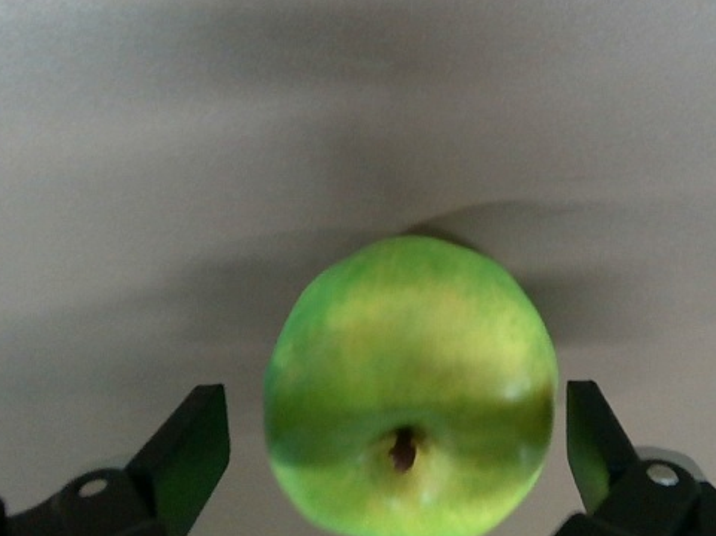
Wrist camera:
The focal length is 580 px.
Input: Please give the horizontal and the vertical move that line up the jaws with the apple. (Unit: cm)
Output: Right 0.5 cm and up 1.5 cm
